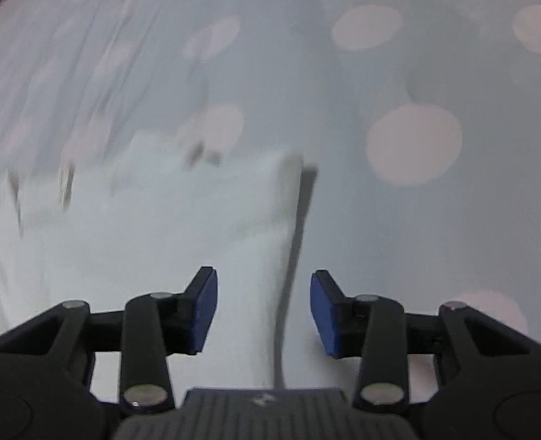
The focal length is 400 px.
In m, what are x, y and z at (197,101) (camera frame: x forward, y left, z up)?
(0.380, 0.072, 0.116)

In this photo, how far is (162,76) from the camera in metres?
0.43

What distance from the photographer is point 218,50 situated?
41.1cm

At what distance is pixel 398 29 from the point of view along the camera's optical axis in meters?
0.34

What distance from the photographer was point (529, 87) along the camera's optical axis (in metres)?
0.26

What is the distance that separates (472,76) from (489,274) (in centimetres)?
16.7

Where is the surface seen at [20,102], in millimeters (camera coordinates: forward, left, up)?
(556, 422, 187)

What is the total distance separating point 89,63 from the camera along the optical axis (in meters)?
0.52

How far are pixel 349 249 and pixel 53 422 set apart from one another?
8.86 inches

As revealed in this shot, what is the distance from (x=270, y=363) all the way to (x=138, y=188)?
0.20 m

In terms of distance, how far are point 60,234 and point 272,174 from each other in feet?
0.76

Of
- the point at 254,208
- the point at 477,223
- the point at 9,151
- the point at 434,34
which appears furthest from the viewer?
the point at 9,151

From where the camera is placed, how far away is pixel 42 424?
0.152 feet

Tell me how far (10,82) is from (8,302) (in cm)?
51.6

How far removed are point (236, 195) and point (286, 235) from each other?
0.158 ft

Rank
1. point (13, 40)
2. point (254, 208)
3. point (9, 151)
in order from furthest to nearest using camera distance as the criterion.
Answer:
point (13, 40) > point (9, 151) > point (254, 208)

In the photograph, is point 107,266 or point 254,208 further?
point 107,266

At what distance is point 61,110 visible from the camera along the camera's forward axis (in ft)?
1.58

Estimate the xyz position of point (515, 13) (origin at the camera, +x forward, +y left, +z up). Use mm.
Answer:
(294, -238, 191)

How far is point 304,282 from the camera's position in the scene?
10.09 inches

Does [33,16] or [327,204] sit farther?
[33,16]

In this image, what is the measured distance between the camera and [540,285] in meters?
0.20
